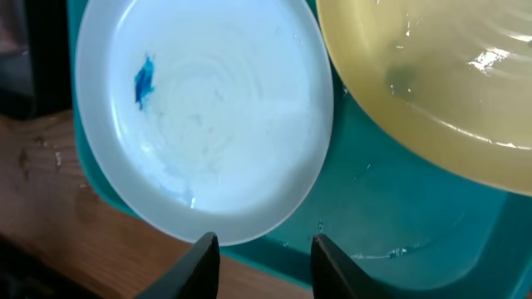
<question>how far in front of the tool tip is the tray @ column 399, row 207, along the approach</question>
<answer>~4.5 cm.</answer>
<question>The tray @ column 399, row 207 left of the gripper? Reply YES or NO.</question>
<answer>NO.</answer>
